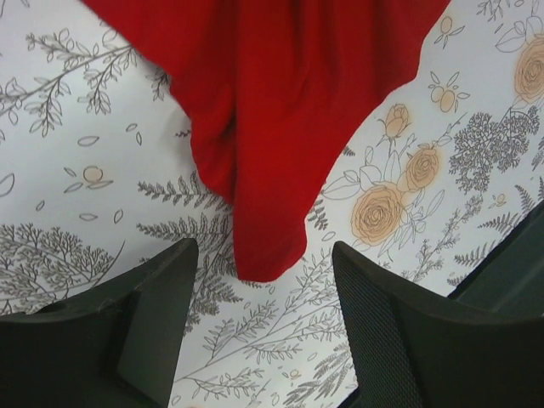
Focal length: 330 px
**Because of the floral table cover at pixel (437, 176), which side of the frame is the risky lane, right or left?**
Right.

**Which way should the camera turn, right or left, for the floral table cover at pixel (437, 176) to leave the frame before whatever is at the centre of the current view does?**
Left.

